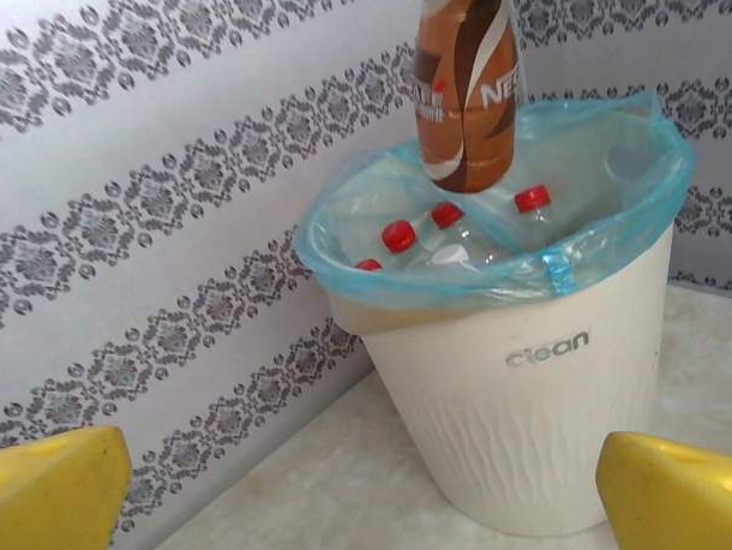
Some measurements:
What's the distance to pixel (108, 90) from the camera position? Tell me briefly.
About 422 millimeters.
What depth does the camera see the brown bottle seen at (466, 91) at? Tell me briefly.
Depth: 252 millimeters.
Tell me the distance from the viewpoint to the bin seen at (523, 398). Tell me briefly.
About 302 millimeters.
